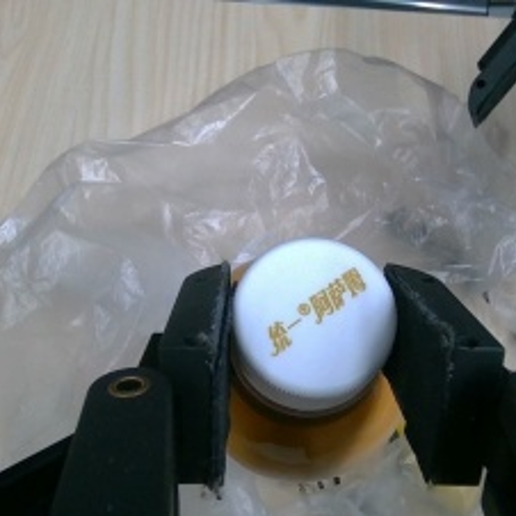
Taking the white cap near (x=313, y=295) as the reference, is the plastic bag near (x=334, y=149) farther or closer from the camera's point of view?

farther

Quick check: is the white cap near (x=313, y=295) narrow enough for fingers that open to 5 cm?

yes

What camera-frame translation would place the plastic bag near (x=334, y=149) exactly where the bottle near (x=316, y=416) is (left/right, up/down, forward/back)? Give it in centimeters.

left 2.4 cm, down 8.7 cm and back 14.8 cm

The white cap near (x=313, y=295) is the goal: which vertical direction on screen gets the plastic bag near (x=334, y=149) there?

down

